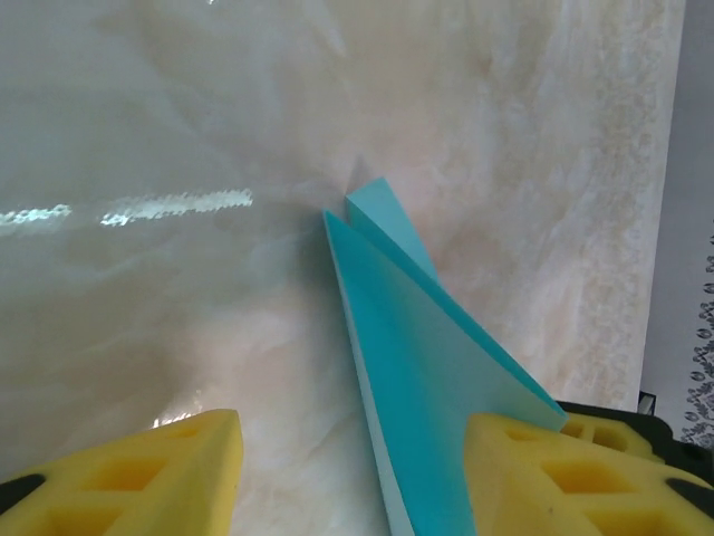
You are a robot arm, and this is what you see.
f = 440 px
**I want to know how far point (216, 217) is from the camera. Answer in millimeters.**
101 mm

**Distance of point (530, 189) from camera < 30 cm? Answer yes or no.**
yes

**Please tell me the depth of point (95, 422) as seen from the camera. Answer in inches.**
3.5 in

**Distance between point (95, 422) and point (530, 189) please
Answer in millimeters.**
208 mm

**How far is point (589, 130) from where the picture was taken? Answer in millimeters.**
274 mm

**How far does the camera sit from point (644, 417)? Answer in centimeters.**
12.9 cm

